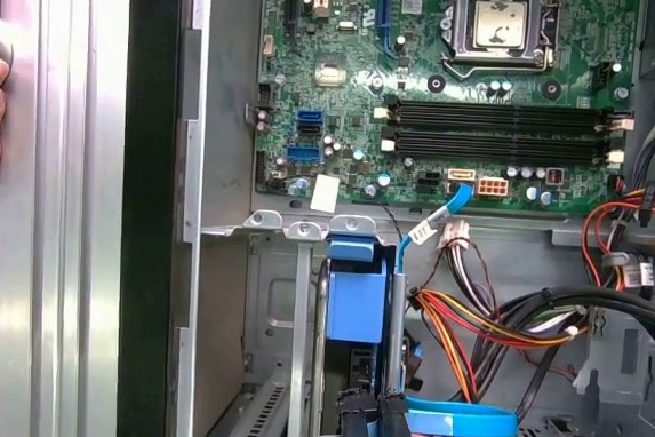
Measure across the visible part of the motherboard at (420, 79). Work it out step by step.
Actual span: about 24.7 cm
Edge pixels: (259, 72), (631, 89)
Span in the image = sqrt((631 - 259)^2 + (89 - 72)^2) = 372 px
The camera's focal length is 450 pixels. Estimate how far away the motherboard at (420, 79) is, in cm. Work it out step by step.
Distance = focal length * actual span / span in the image = 450 * 24.7 / 372 = 29.9 cm
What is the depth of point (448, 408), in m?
0.18
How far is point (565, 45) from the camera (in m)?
0.29
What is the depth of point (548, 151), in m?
0.29
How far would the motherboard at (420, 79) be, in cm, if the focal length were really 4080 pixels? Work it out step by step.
Distance = focal length * actual span / span in the image = 4080 * 24.7 / 372 = 270.9 cm
